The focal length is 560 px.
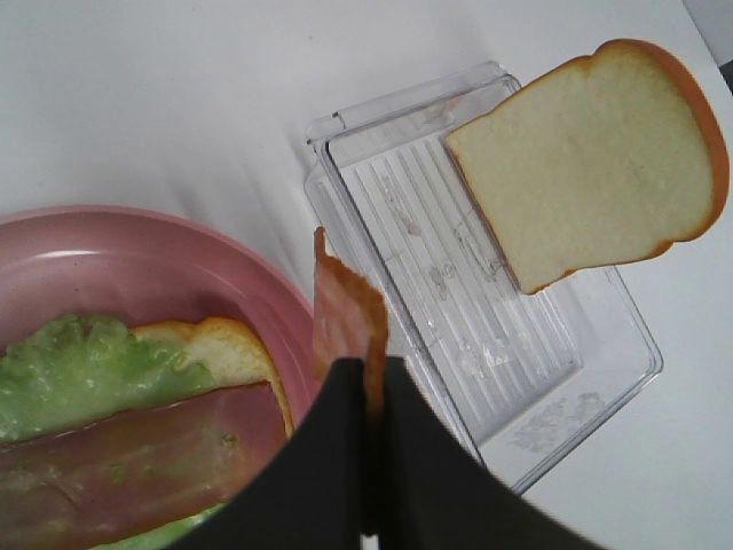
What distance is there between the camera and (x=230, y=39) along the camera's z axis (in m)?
0.308

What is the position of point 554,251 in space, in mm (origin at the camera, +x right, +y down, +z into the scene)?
(105, 1, 313)

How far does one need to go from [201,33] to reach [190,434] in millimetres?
204

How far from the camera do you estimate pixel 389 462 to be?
0.082 metres

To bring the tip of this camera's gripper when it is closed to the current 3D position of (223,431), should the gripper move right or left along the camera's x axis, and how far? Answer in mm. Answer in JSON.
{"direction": "left", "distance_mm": 56}

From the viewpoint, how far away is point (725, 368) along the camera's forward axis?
0.408m

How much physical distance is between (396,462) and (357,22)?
0.314 metres

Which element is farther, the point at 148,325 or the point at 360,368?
the point at 148,325

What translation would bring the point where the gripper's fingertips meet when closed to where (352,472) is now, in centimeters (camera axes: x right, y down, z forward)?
(-0.2, -0.1, -4.4)

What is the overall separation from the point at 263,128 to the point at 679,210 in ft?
0.671

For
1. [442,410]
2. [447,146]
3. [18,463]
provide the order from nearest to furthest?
[18,463] < [442,410] < [447,146]

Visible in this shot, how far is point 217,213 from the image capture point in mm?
282

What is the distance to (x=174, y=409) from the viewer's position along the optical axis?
0.731 feet

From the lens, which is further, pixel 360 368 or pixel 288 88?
pixel 288 88

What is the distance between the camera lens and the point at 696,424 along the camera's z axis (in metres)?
0.384

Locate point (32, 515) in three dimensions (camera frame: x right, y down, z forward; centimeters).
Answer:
(-11.4, 9.1, 19.6)

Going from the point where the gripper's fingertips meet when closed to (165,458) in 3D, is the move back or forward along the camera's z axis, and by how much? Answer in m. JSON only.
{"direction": "forward", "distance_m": 0.097}

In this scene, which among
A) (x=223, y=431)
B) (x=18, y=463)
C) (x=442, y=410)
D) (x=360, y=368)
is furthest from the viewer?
(x=442, y=410)

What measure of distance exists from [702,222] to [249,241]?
0.207 metres

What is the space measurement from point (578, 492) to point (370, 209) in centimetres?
20.4

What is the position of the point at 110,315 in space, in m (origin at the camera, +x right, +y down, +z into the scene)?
(-0.110, 0.029, 0.247)

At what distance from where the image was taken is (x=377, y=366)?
10.9cm

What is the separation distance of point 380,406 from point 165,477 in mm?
154

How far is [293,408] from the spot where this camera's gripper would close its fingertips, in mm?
145

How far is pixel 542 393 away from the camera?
1.098 ft

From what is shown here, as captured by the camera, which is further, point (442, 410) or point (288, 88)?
point (288, 88)

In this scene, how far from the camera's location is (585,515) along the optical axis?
1.083 feet
